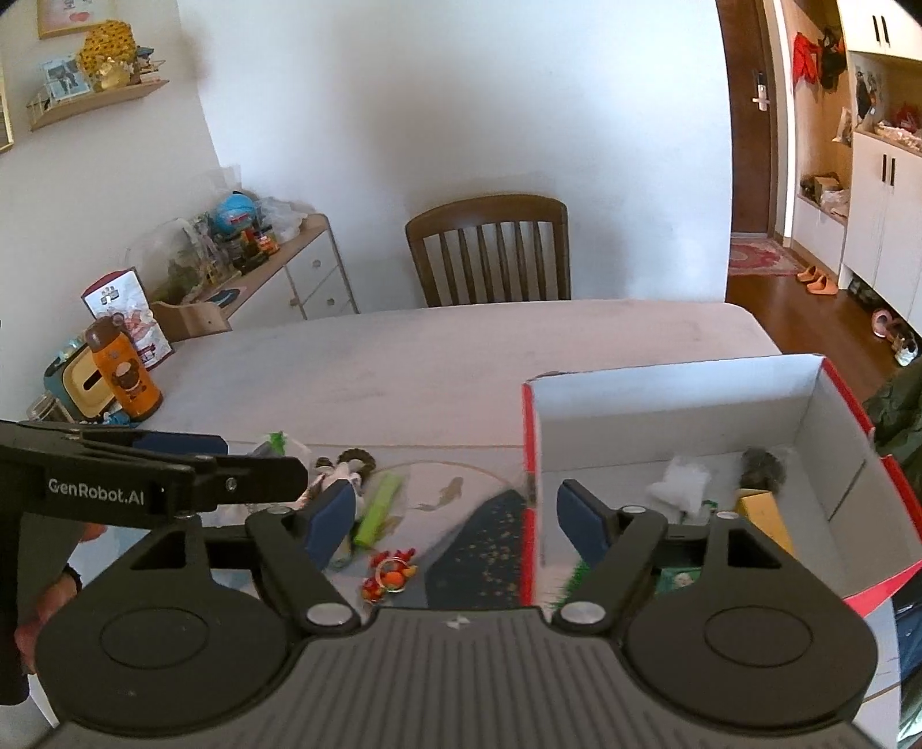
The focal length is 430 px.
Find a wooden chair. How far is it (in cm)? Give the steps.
Location: (490, 254)
Edges: (410, 253), (569, 245)
Size in the image = sqrt((569 - 410)^2 + (253 - 245)^2) = 159 px
Physical size: about 44.6 cm
Depth = focal length * physical size / size in the image = 430 * 44.6 / 159 = 120.6 cm
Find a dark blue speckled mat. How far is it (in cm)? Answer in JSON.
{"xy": [484, 553], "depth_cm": 34.1}
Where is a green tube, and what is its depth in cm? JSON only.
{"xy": [378, 510], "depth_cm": 38.2}
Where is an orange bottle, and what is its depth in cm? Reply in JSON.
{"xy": [124, 375], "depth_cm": 57.6}
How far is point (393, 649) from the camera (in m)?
0.049
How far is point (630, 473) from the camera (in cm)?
36.8
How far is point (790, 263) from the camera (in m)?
2.046
